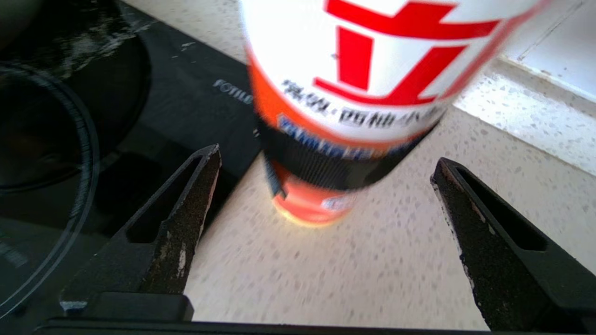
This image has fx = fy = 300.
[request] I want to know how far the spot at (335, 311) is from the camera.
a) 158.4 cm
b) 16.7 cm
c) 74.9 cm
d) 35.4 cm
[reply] b
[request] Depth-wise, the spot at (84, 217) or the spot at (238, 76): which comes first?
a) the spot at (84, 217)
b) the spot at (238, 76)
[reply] a
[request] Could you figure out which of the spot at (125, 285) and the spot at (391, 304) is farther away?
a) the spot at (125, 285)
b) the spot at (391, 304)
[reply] b
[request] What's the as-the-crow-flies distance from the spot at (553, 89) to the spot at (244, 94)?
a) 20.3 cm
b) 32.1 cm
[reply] a
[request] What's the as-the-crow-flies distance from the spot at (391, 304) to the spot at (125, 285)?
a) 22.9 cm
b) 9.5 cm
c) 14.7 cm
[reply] c
